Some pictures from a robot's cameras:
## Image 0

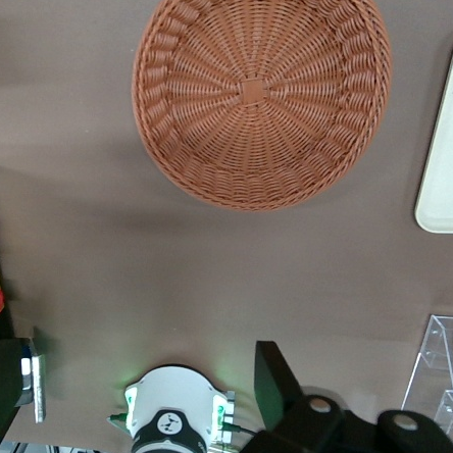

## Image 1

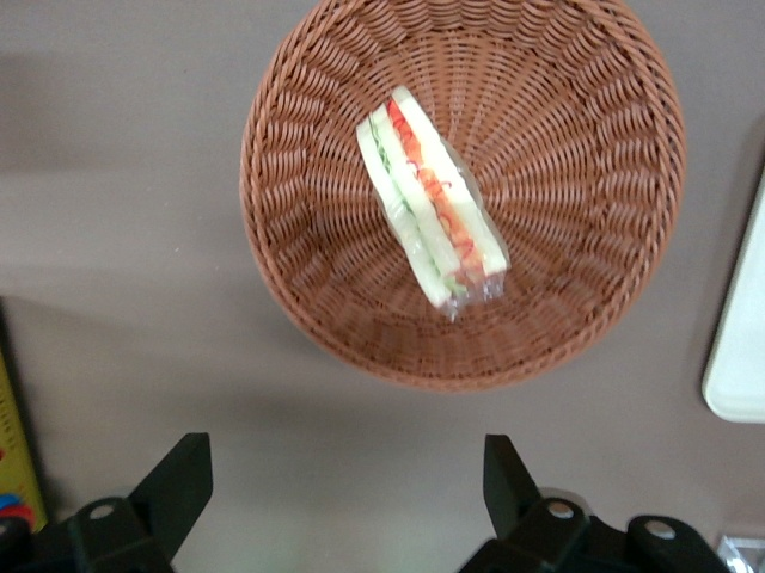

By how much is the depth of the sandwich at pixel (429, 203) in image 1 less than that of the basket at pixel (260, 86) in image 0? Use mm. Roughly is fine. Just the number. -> 223
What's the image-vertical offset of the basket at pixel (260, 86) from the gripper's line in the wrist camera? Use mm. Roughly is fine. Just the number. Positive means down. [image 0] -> -161
